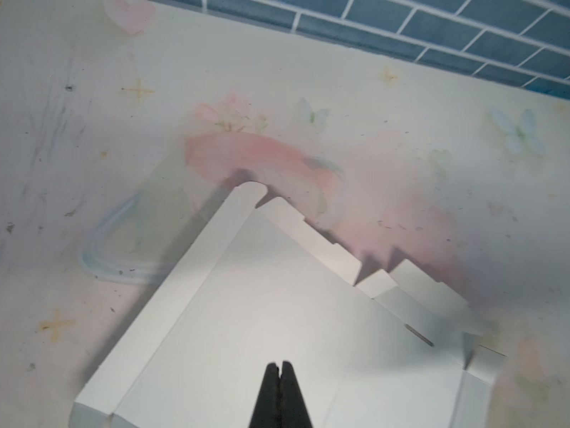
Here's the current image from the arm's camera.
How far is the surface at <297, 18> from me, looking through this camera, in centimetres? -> About 36.6 centimetres.
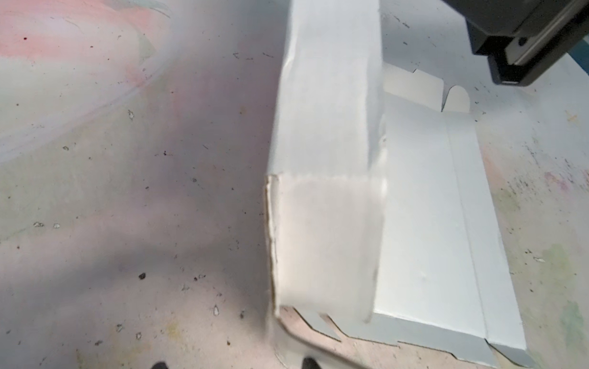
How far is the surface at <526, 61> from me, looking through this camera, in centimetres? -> About 16.9 centimetres.
